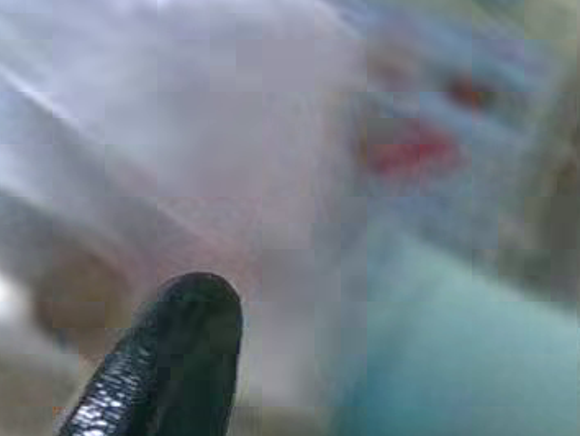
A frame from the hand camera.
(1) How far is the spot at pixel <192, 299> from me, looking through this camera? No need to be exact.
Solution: The camera is 9 centimeters from the spot at pixel <192, 299>.
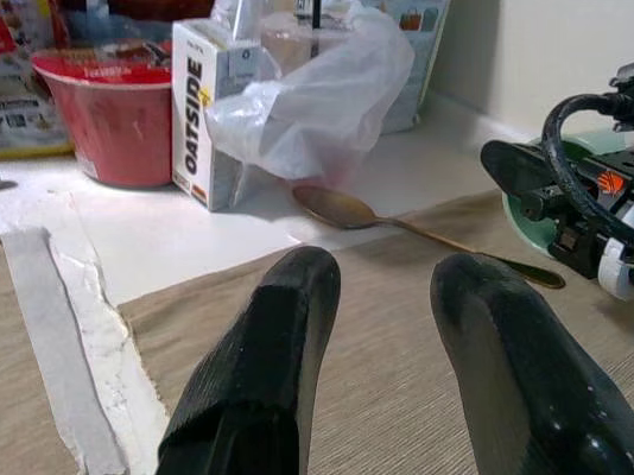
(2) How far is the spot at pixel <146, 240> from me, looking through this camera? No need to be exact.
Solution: The camera is 33 centimeters from the spot at pixel <146, 240>.
